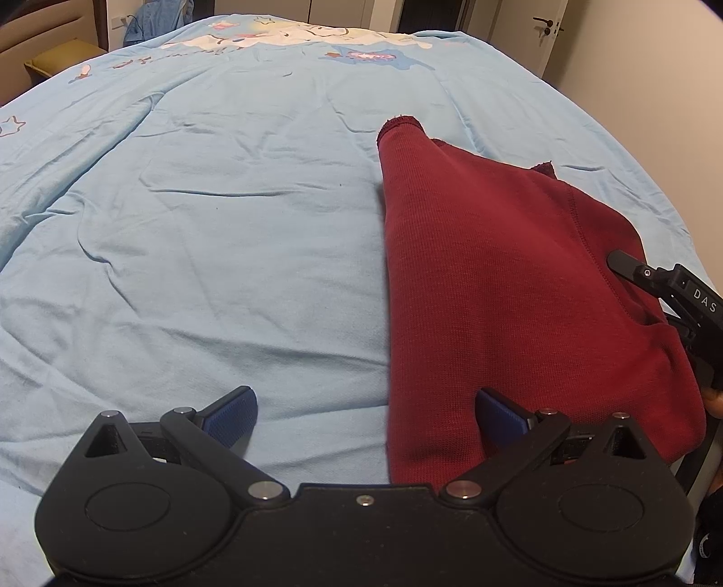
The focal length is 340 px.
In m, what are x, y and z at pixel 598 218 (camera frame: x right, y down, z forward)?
(0.194, -0.078, 0.227)

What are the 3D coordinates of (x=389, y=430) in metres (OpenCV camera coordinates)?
(0.010, 0.053, 0.143)

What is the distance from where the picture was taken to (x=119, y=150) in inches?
10.34

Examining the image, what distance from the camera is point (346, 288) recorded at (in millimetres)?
193

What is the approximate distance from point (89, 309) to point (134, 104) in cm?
37.5

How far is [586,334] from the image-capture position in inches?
6.41

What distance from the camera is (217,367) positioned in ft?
0.49

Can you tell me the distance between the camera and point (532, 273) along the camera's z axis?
169mm

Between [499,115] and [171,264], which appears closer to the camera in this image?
[171,264]

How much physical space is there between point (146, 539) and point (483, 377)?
0.14 meters

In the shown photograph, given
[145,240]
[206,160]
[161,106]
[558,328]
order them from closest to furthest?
[558,328] → [145,240] → [206,160] → [161,106]

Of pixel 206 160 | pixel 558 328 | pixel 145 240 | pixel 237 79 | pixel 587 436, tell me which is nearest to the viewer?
pixel 587 436

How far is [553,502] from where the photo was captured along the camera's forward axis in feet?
0.17

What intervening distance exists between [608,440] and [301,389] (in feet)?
0.42

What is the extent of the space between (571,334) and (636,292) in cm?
10.4

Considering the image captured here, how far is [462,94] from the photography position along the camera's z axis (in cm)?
50.5

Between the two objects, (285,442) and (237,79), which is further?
(237,79)

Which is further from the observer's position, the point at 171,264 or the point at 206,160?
the point at 206,160

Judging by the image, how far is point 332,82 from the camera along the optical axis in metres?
0.45

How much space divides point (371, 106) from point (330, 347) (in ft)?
1.21

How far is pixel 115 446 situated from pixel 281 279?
134 millimetres

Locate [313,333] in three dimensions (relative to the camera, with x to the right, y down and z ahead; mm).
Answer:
(-27, 12, 172)

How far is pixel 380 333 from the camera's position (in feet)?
0.58
